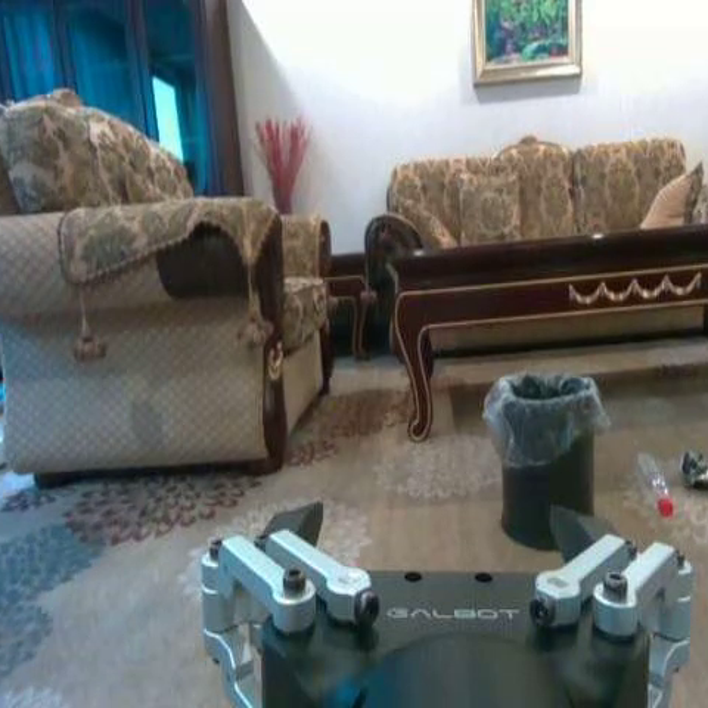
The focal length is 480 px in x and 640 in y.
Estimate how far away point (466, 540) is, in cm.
112.0
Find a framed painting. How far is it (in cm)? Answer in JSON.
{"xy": [527, 40], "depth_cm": 342.4}
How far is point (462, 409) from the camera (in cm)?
198.5
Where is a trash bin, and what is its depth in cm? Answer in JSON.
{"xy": [543, 419], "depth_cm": 101.9}
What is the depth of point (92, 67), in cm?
320.1
